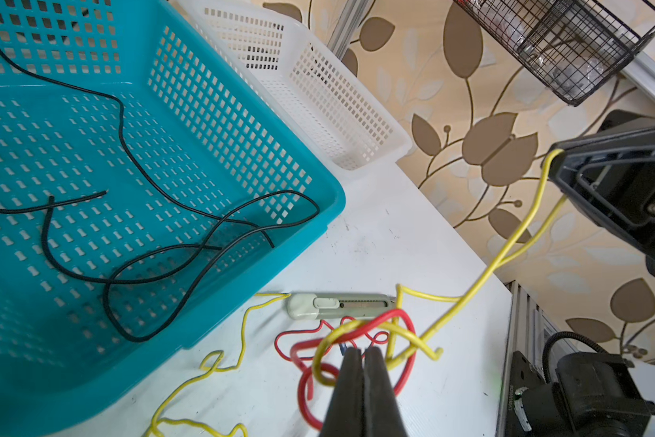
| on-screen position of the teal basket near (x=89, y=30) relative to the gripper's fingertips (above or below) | above |
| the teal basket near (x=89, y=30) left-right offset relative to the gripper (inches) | 12 to the left |
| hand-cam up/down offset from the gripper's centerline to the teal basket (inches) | 5 up |
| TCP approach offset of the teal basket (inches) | 11 |
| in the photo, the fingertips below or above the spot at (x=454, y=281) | below |
